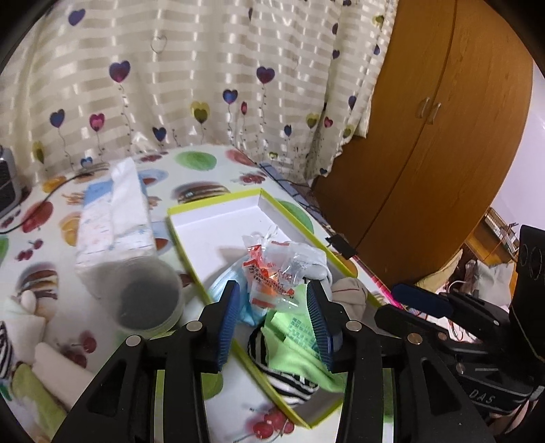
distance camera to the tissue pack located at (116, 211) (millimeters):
155
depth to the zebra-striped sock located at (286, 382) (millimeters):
130
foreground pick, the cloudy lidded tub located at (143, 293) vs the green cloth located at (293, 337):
cloudy lidded tub
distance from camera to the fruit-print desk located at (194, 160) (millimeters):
416
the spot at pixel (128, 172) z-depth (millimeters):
198
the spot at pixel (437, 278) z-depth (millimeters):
682
